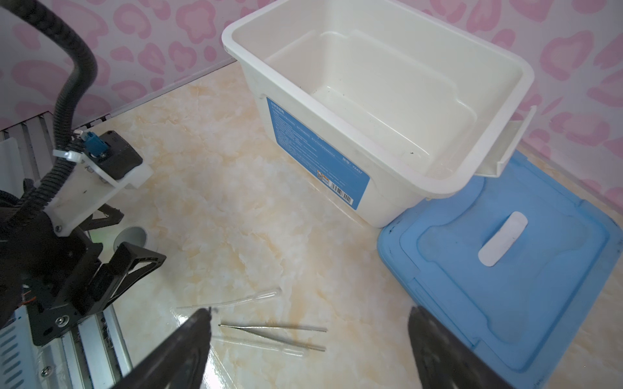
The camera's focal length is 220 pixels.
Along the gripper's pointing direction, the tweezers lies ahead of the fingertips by twelve centimetres.
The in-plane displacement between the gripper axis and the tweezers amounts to eight centimetres left and nineteen centimetres down.
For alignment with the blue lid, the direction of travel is right.
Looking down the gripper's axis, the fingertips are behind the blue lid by thirteen centimetres.
